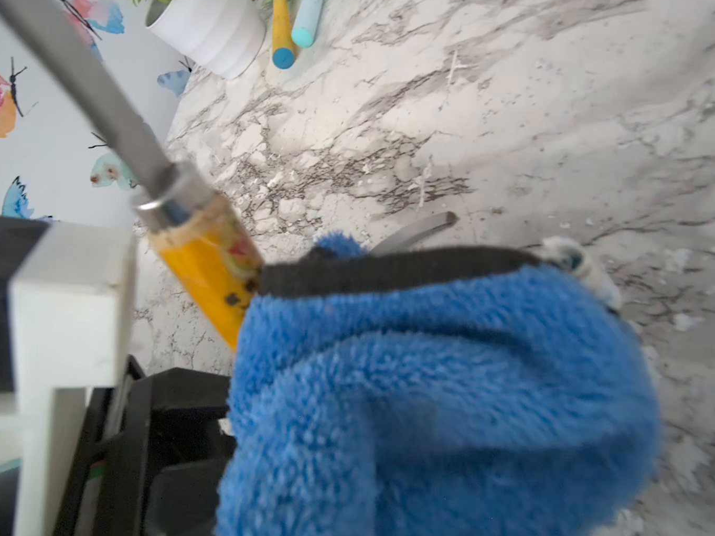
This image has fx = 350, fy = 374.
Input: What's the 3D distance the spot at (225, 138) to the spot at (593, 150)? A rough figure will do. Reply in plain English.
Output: A string stretched from the spot at (225, 138) to the spot at (593, 150) would measure 0.40 m.
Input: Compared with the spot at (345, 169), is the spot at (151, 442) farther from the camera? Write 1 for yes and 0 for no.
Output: 0
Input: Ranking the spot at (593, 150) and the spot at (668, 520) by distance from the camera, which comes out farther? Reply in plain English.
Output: Depth comparison of the spot at (593, 150) and the spot at (668, 520): the farther is the spot at (593, 150).
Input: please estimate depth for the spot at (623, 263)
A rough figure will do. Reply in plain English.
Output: The camera sees the spot at (623, 263) at a depth of 0.18 m.
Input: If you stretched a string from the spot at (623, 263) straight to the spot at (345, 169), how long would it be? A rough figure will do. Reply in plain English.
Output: The segment joining the spot at (623, 263) and the spot at (345, 169) has a length of 0.20 m.
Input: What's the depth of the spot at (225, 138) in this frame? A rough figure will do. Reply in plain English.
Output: Along the camera's viewing axis, the spot at (225, 138) is 0.45 m out.
